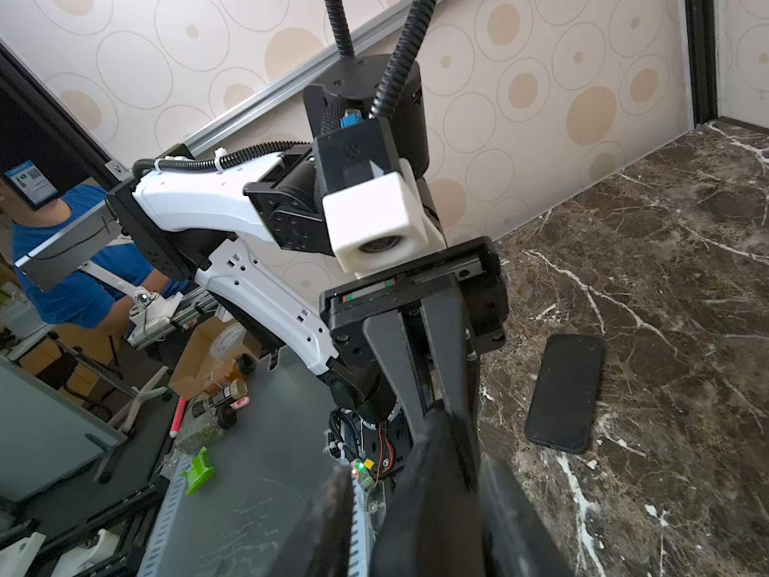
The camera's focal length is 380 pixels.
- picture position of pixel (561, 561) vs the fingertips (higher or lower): lower
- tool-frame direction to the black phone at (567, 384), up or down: down
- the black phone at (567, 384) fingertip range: 0.448 meters
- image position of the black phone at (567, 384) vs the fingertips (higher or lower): higher
